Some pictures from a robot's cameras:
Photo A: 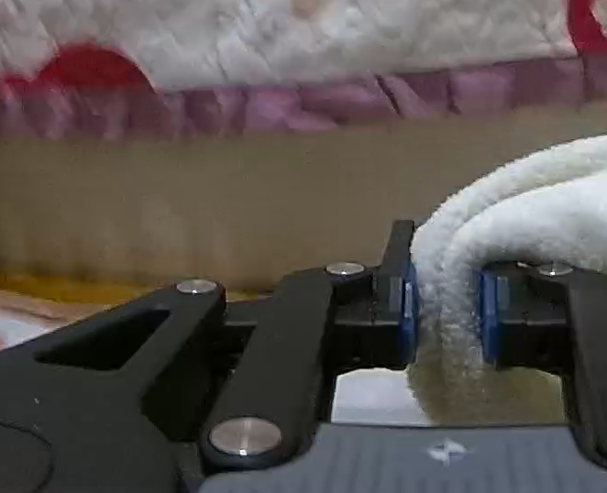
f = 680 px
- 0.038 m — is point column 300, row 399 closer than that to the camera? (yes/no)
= no
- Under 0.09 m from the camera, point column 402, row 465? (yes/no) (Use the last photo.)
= yes
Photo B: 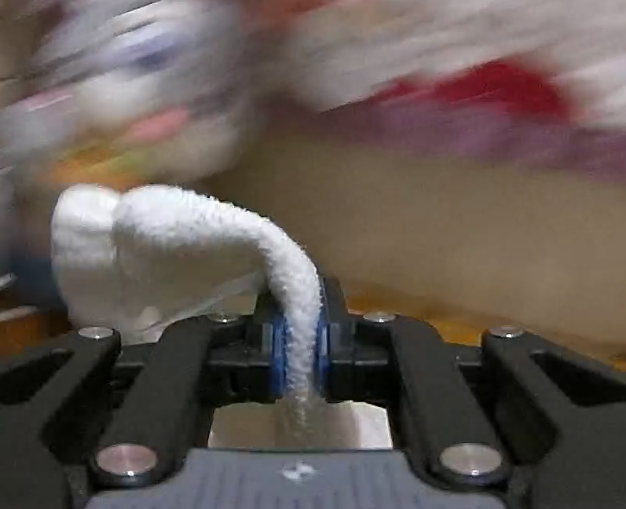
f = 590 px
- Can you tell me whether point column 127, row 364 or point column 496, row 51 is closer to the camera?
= point column 127, row 364
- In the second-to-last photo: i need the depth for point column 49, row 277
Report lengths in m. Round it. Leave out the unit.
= 0.73
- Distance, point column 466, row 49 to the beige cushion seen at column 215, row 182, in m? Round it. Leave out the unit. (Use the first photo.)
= 0.27
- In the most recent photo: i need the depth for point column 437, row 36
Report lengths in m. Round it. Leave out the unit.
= 0.48
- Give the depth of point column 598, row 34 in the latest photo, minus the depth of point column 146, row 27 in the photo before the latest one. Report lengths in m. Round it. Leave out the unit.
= -0.16
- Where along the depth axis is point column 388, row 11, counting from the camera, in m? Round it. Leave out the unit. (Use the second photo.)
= 0.49
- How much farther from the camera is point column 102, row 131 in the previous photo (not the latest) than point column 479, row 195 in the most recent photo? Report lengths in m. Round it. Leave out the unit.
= 0.10
